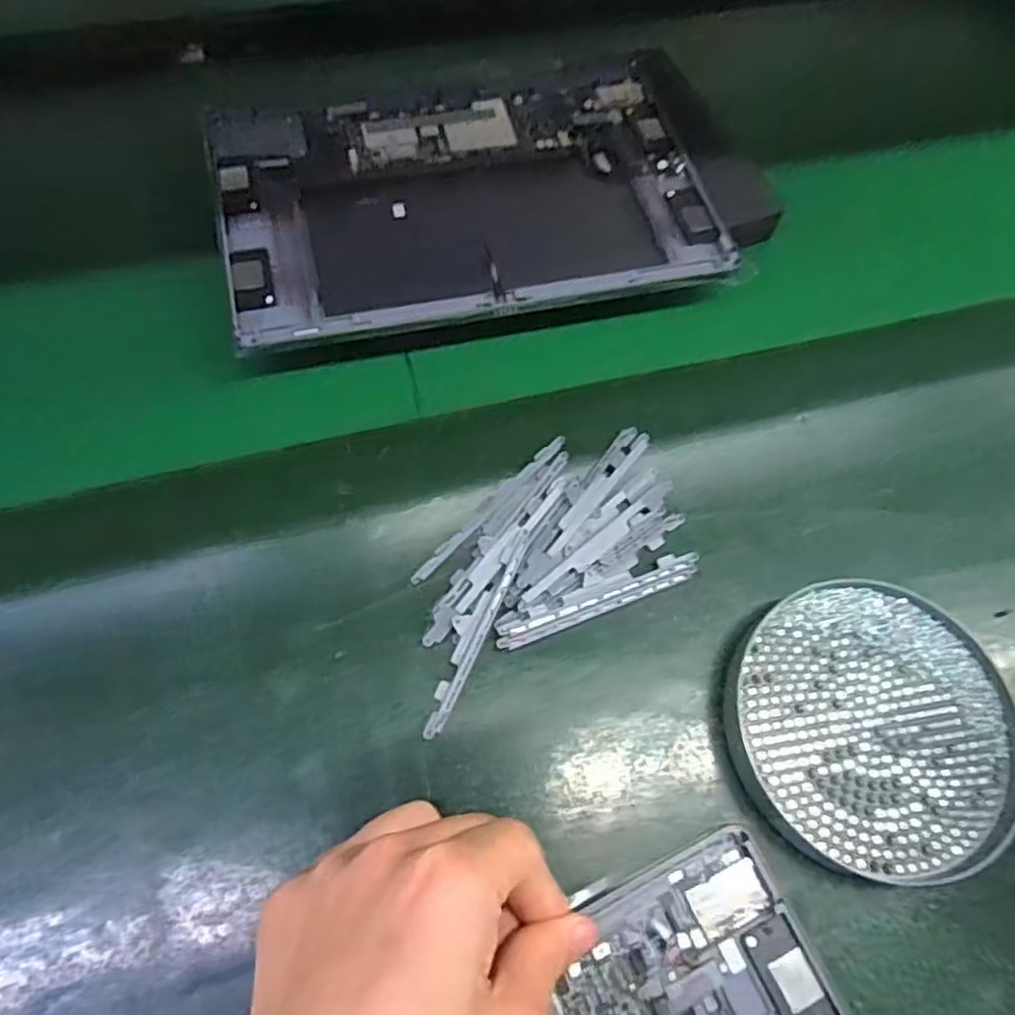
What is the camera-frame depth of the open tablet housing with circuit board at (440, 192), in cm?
37.8
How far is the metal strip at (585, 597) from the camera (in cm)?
30.5
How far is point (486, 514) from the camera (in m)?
0.31
